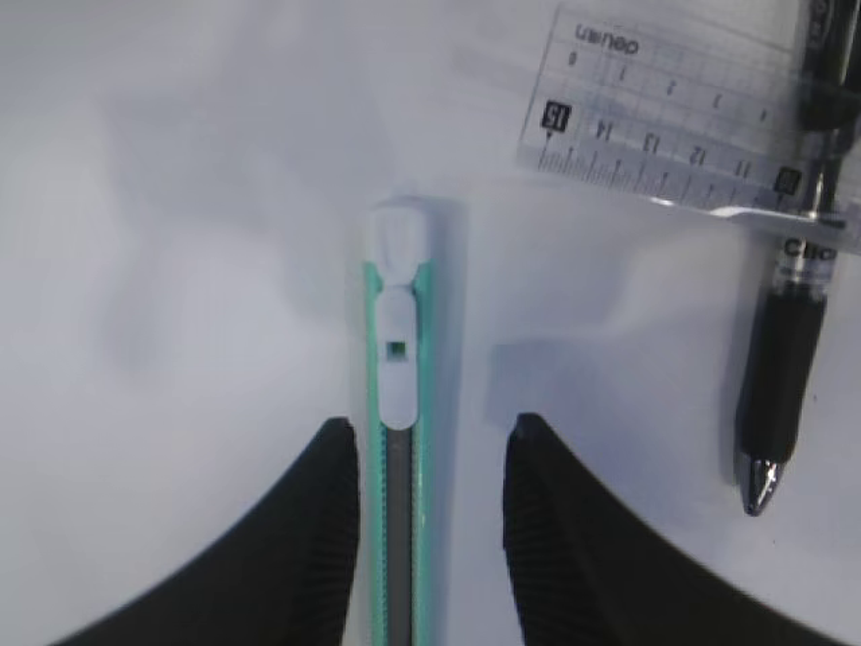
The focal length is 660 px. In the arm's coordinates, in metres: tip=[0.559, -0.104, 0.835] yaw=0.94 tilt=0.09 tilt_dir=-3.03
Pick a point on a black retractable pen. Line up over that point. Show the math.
Black retractable pen: pixel (784, 339)
Where the gripper would land: (432, 360)
Gap right in the picture ≈ 0.077 m
Gap up in the picture ≈ 0.008 m
Picture right, in the arm's axes = (cos(yaw), sin(yaw)) = (cos(0.94), sin(0.94)) = (0.590, 0.808)
Picture up, in the arm's axes = (-sin(yaw), cos(yaw)) = (-0.808, 0.590)
Move = gap right × picture right + gap up × picture up = 0.077 × (0.590, 0.808) + 0.008 × (-0.808, 0.590) = (0.039, 0.067) m
Target = tip + move = (0.559, -0.104) + (0.039, 0.067) = (0.598, -0.037) m
Length of the move = √(0.039² + 0.067²) = 0.078 m
Lined up before the move (within 0.02 m)? 0.078 ≥ 0.02, so no
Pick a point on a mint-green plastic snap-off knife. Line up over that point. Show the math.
Mint-green plastic snap-off knife: pixel (398, 275)
Where the gripper would land: (432, 360)
Gap right in the picture ≈ -0.008 m
Gap up in the picture ≈ 0.020 m
Picture right, in the arm's axes = (cos(yaw), sin(yaw)) = (cos(0.94), sin(0.94)) = (0.590, 0.808)
Picture up, in the arm's axes = (-sin(yaw), cos(yaw)) = (-0.808, 0.590)
Move = gap right × picture right + gap up × picture up = -0.008 × (0.590, 0.808) + 0.020 × (-0.808, 0.590) = (-0.021, 0.005) m
Target = tip + move = (0.559, -0.104) + (-0.021, 0.005) = (0.538, -0.099) m
Length of the move = √((-0.021)² + 0.005²) = 0.022 m
Lined up before the move (within 0.02 m)? 0.022 ≥ 0.02, so no
